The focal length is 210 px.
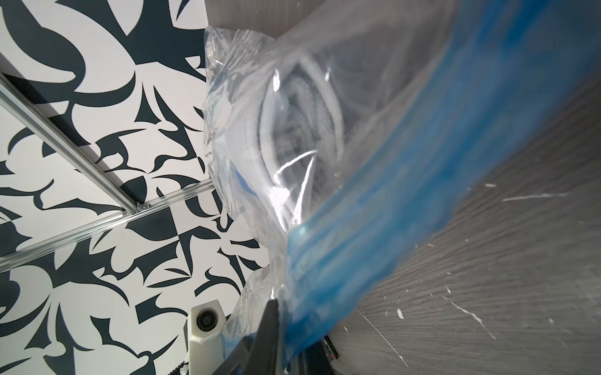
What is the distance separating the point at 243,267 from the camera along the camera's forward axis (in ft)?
2.55

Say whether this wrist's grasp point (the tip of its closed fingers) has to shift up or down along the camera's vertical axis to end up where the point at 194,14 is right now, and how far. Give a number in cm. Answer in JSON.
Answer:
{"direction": "up", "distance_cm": 41.4}

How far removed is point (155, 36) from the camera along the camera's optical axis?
46.3cm

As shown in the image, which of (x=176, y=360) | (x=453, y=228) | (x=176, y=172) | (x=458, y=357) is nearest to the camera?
(x=453, y=228)

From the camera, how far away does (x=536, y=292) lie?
10.5 cm

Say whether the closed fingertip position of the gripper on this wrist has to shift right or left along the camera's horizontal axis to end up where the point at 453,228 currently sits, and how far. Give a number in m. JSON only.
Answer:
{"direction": "right", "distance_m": 0.098}

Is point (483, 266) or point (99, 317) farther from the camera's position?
point (99, 317)

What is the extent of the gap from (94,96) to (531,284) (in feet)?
2.42

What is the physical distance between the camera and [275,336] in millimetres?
78

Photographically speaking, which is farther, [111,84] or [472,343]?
[111,84]

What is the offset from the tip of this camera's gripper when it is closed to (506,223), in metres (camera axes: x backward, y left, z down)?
(-0.012, -0.105, -0.035)

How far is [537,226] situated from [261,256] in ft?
2.55

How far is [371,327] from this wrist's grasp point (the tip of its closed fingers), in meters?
0.26

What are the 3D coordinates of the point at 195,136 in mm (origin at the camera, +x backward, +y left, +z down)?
(-714, 319, -167)

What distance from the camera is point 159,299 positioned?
697 millimetres

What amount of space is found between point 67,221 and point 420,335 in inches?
39.62

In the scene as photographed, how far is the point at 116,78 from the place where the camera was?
48.7cm

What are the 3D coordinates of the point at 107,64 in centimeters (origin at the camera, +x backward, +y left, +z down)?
(-46.0, 39.9, -25.5)

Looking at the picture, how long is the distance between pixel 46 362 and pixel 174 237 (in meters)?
0.43

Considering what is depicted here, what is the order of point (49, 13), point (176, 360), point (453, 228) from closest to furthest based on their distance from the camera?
1. point (453, 228)
2. point (49, 13)
3. point (176, 360)

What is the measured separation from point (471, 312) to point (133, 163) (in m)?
0.83

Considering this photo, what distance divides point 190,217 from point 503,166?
90.0 cm

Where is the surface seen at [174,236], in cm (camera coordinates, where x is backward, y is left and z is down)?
(-79.8, 43.6, 16.6)

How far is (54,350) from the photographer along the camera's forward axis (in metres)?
0.60

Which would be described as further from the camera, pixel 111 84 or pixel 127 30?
pixel 111 84

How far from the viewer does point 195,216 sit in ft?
2.77

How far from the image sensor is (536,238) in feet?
0.32
